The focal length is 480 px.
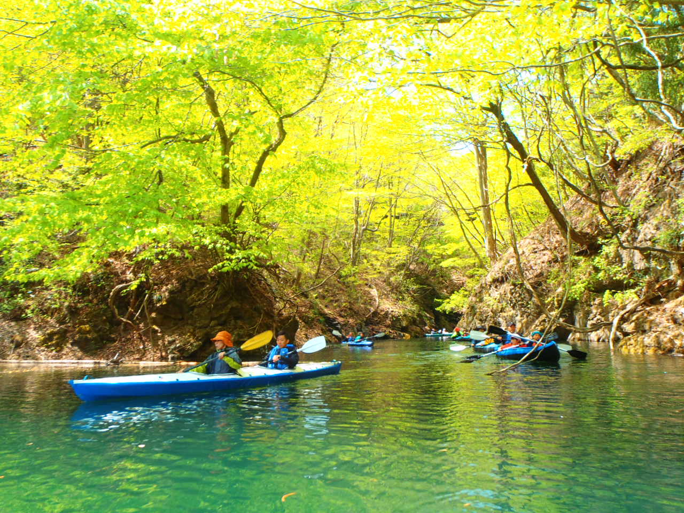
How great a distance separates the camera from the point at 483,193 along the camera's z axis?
779 inches

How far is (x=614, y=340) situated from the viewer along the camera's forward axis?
44.2ft

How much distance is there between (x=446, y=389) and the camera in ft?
25.2

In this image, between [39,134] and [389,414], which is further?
[39,134]

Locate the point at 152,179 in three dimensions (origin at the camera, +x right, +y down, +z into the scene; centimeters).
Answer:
(-371, -151, 946)

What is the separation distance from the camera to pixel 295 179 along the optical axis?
12430 mm

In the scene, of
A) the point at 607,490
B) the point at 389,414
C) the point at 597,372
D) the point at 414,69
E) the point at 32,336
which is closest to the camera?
the point at 607,490

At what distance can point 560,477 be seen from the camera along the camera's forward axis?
3.49m

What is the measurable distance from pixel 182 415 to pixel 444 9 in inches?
253

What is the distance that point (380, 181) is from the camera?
2573cm

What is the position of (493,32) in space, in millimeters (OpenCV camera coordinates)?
(2259, -3334, 7215)

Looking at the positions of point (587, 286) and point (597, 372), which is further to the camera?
point (587, 286)

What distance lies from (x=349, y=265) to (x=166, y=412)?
18351 millimetres

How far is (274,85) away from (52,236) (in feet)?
20.7

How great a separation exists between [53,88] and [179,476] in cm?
542

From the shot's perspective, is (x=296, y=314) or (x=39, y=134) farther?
(x=296, y=314)

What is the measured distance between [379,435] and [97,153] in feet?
25.3

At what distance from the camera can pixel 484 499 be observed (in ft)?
10.3

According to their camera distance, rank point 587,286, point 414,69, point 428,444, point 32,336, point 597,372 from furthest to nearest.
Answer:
point 587,286, point 32,336, point 597,372, point 414,69, point 428,444

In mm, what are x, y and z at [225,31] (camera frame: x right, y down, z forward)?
(-1708, -3295, 7078)

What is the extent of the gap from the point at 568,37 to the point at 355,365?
8.44 m

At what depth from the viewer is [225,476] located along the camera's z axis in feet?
12.0

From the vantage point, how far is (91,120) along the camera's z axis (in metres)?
8.02
